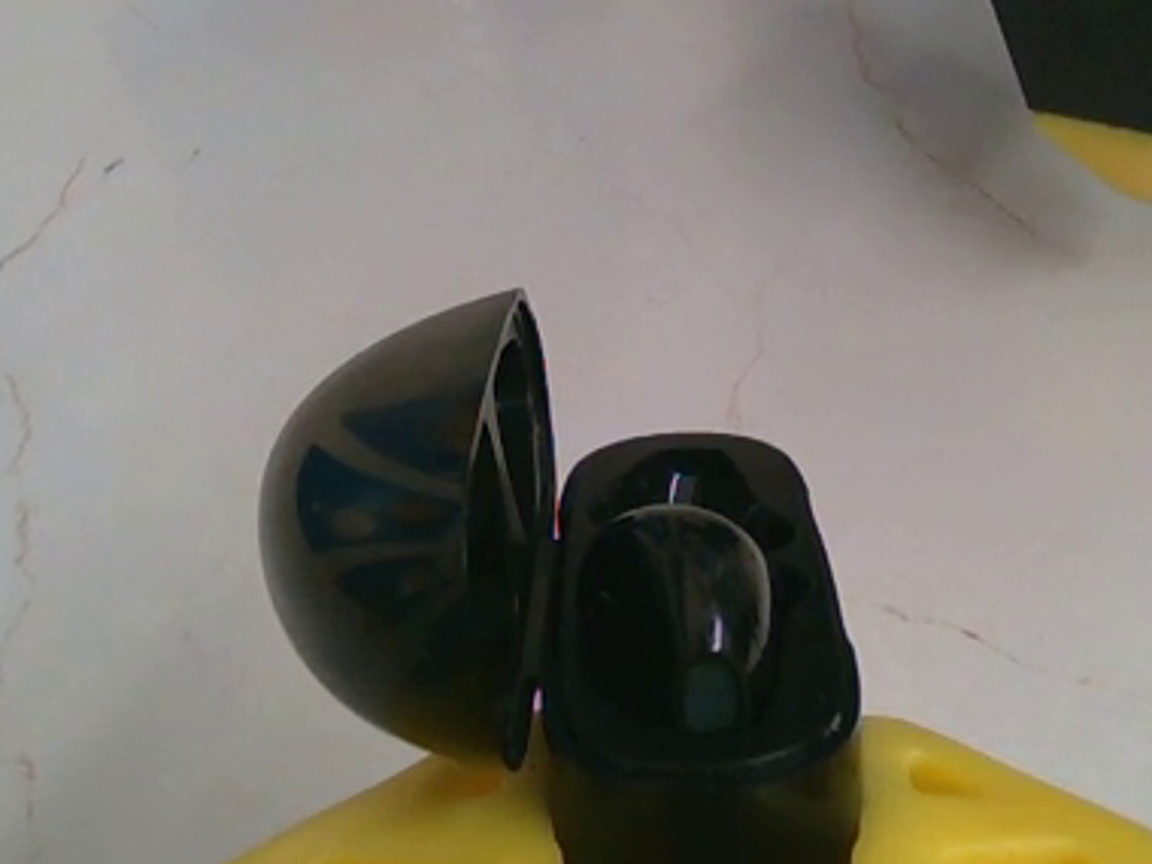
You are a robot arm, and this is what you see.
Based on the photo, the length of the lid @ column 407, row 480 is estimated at 0.030 metres.
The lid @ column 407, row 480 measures 0.021 metres across.
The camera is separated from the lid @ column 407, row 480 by 0.077 metres.
